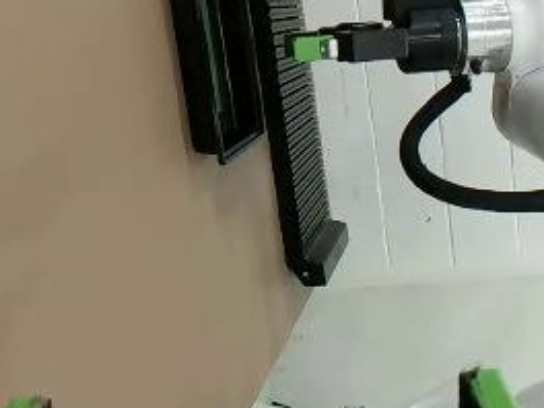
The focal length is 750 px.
What's the camera-distance offset of the point at x=355, y=93 beyond the point at x=44, y=108? Give it in centimeters. Return JSON.
=> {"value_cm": 161.4}
How far is the point at x=163, y=285 from me, looking through this camera? Give it in centimeters. Return JSON.
=> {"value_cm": 58.2}
The point at x=60, y=361 closer than 90 centimeters to the lens? Return JSON.
=> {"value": true}
Is the point at x=209, y=349 further back in the scene than the point at x=66, y=353? Return JSON.
=> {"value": true}
Distance of the point at x=318, y=213 from the lens? Give it in centimeters. Return JSON.
=> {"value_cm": 101.6}
